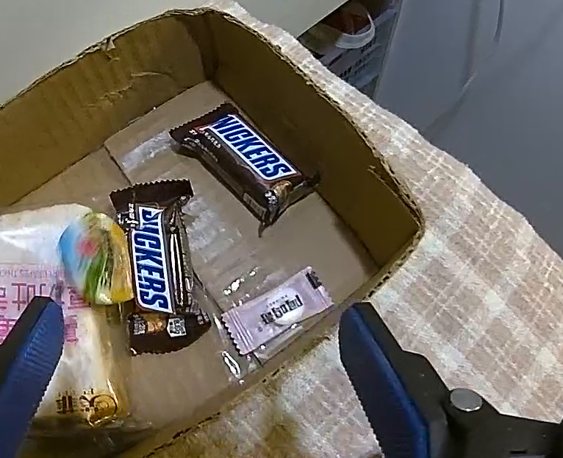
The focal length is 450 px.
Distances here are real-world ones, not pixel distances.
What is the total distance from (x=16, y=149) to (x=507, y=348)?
28.5 cm

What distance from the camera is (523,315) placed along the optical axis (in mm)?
225

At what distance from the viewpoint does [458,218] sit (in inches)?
9.55

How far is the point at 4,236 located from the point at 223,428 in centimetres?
14.1

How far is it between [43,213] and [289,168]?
0.12m

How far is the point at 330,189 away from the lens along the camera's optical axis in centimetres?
23.0

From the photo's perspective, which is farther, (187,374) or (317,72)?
(317,72)

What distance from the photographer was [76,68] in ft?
0.67

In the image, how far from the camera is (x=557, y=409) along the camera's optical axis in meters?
0.21

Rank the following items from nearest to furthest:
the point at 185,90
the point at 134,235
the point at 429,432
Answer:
the point at 429,432
the point at 134,235
the point at 185,90

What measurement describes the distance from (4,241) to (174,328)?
3.65 inches

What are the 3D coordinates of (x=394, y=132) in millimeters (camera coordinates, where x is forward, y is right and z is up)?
(262, 69, 56)

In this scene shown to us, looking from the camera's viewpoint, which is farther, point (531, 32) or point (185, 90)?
point (531, 32)

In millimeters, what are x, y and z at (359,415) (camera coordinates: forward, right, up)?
(206, 40, -90)

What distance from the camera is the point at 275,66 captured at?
20.9 centimetres

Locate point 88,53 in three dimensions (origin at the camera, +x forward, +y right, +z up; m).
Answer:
(0.203, -0.096, 0.089)

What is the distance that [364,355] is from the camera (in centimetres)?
10.4

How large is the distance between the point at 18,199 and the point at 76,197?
3.8 centimetres

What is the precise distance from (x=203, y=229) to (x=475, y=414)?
0.18m

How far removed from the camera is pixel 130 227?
0.21 metres

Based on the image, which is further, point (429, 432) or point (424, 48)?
point (424, 48)

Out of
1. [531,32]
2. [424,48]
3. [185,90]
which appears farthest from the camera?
[424,48]

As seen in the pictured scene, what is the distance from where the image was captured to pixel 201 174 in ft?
0.79
